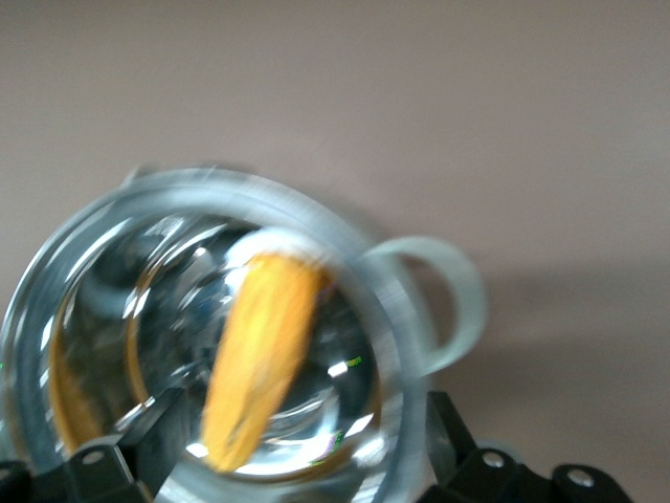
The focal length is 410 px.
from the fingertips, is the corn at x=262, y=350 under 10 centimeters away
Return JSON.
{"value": true}

